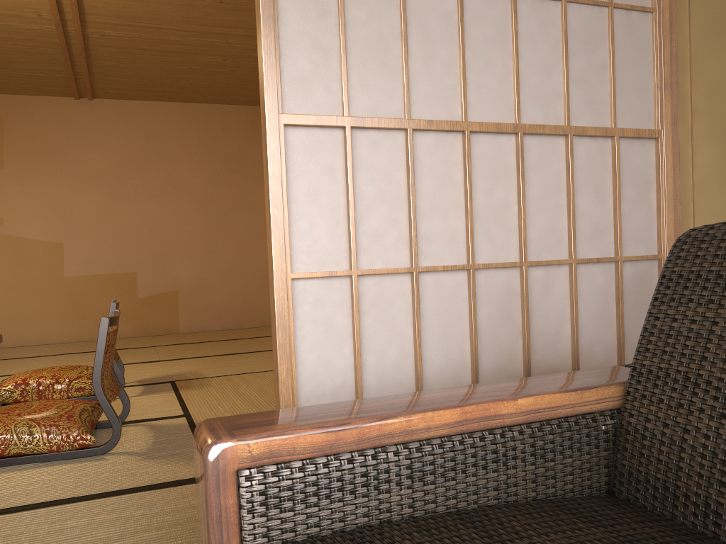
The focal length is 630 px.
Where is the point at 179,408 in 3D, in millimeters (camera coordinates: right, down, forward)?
(-946, 639, 3243)

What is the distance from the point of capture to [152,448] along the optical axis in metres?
2.54

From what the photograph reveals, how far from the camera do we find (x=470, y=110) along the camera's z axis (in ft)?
9.88

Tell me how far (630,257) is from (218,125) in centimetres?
613

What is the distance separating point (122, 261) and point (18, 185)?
47.6 inches

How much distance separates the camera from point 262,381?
12.7ft

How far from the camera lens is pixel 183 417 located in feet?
9.97

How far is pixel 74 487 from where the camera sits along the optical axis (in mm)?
2126

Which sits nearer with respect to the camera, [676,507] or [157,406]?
[676,507]

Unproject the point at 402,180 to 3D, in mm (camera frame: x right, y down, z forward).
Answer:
(157, -418, 2516)

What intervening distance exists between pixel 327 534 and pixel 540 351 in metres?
2.42

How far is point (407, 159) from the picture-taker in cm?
128

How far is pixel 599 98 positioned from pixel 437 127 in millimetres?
2335

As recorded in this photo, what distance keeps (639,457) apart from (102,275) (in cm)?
648

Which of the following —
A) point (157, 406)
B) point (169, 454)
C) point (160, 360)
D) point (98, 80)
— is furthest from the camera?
point (98, 80)

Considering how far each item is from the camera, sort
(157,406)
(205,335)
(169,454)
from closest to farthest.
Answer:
(169,454) → (157,406) → (205,335)

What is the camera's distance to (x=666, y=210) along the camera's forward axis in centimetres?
151

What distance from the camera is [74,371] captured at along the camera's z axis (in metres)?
3.60

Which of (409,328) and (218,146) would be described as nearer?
(409,328)

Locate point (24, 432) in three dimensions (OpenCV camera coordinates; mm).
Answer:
(-1287, 563, 2391)

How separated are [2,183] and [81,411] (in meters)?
4.53

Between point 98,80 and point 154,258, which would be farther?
point 154,258

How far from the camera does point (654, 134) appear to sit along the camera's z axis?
150 centimetres
